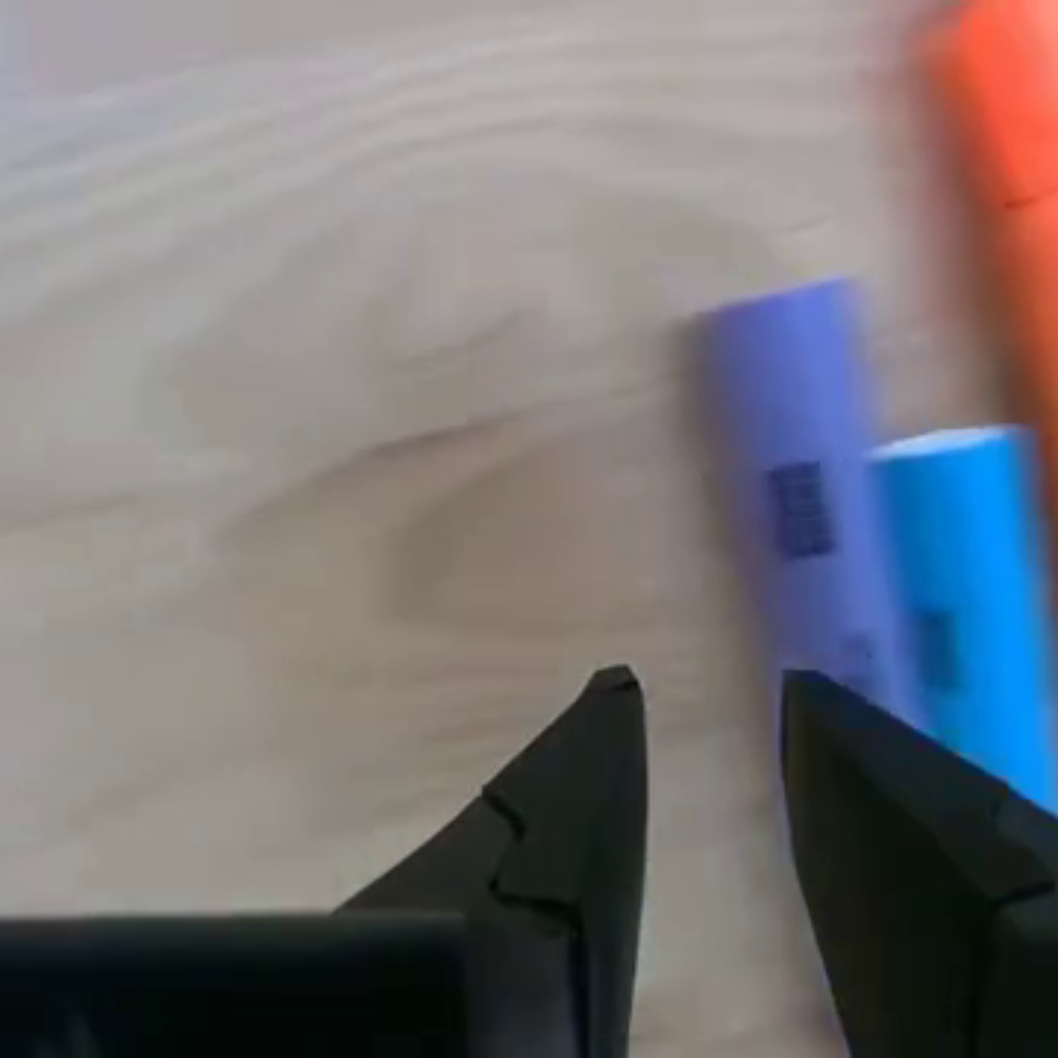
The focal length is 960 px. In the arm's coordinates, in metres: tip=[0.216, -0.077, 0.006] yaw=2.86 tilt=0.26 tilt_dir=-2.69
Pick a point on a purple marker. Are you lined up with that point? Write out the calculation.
Purple marker: pixel (800, 501)
Spot straight below the gripper: (665, 657)
Gap right in the picture ≈ 0.015 m
Gap up in the picture ≈ 0.022 m
Picture right, in the arm's axes = (cos(yaw), sin(yaw)) = (cos(2.86), sin(2.86)) = (-0.961, 0.278)
Picture up, in the arm's axes = (-sin(yaw), cos(yaw)) = (-0.278, -0.961)
Move = gap right × picture right + gap up × picture up = 0.015 × (-0.961, 0.278) + 0.022 × (-0.278, -0.961) = (-0.021, -0.017) m
Goal = tip + move = (0.216, -0.077) + (-0.021, -0.017) = (0.195, -0.094) m
Distance to move = √((-0.021)² + (-0.017)²) = 0.027 m
Lined up (within 0.02 m)? 0.027 ≥ 0.02, so no
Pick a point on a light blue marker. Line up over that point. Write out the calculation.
Light blue marker: pixel (962, 601)
Spot straight below the gripper: (665, 657)
Gap right in the picture ≈ 0.036 m
Gap up in the picture ≈ 0.009 m
Picture right, in the arm's axes = (cos(yaw), sin(yaw)) = (cos(2.86), sin(2.86)) = (-0.961, 0.278)
Picture up, in the arm's axes = (-sin(yaw), cos(yaw)) = (-0.278, -0.961)
Move = gap right × picture right + gap up × picture up = 0.036 × (-0.961, 0.278) + 0.009 × (-0.278, -0.961) = (-0.037, 0.001) m
Goal = tip + move = (0.216, -0.077) + (-0.037, 0.001) = (0.179, -0.076) m
Distance to move = √((-0.037)² + 0.001²) = 0.037 m
Lined up to begin with (within 0.02 m)? 0.037 ≥ 0.02, so no
